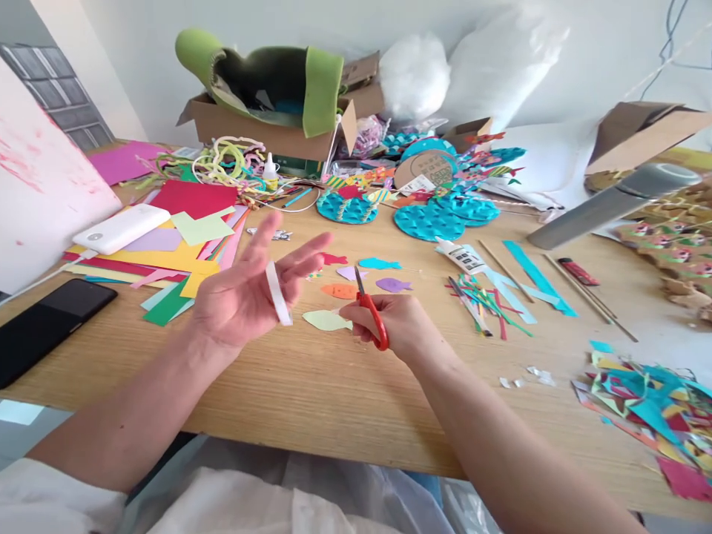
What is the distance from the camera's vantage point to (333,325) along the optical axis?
1.107 feet

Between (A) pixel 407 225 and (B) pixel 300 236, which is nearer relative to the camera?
(B) pixel 300 236

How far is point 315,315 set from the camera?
0.34 meters

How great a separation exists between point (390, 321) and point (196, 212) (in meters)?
0.44

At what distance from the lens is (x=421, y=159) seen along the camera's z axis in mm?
645

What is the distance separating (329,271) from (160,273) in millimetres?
275

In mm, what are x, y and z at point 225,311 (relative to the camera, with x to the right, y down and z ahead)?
(-104, 49, 169)

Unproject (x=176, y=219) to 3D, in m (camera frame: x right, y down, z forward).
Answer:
(-0.346, -0.123, 0.381)

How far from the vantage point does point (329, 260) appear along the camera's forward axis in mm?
425

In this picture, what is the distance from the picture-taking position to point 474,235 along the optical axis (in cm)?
59.3

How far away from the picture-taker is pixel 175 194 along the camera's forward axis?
0.41 meters

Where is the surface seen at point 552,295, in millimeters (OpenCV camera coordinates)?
(331, 66, 514)

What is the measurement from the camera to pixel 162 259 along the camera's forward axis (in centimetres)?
31.4

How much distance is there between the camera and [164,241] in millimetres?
338

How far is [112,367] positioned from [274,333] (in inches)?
7.70

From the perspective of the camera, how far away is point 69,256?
0.26m

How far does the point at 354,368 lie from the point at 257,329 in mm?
171

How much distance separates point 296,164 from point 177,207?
374 mm

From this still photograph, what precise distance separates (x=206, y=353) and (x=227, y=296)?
69 mm
